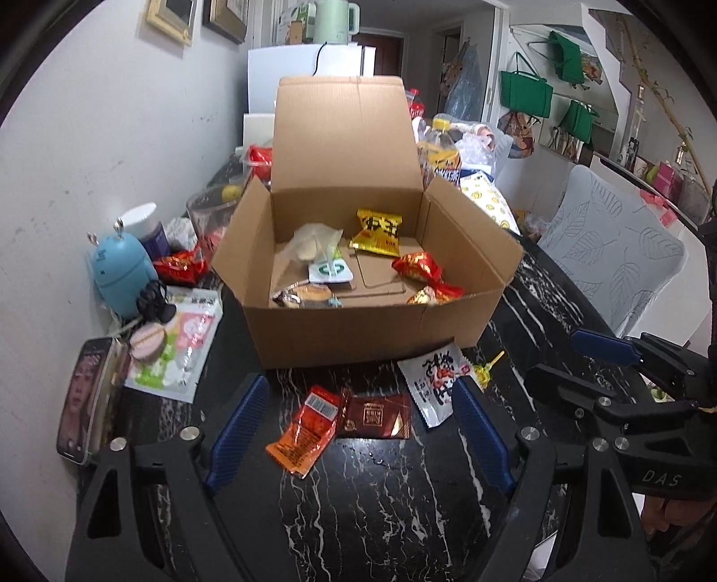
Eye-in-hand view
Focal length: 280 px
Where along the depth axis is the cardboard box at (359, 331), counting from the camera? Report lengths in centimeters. 22.7 cm
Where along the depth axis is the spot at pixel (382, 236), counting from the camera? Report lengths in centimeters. 39.0 cm
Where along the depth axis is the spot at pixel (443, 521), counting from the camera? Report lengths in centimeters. 15.8 cm
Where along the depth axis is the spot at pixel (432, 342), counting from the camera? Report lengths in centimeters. 26.2 cm
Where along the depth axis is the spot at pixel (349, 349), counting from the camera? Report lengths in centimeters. 24.7 cm
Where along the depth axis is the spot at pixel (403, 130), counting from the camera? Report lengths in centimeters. 38.6 cm
